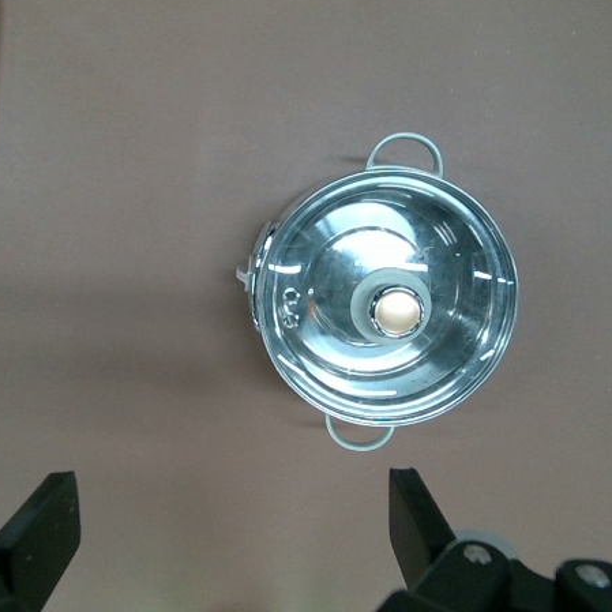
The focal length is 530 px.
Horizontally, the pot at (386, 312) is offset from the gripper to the right.
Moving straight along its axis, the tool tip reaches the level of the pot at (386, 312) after 278 mm.
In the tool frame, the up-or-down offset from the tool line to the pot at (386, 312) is 6 mm up.
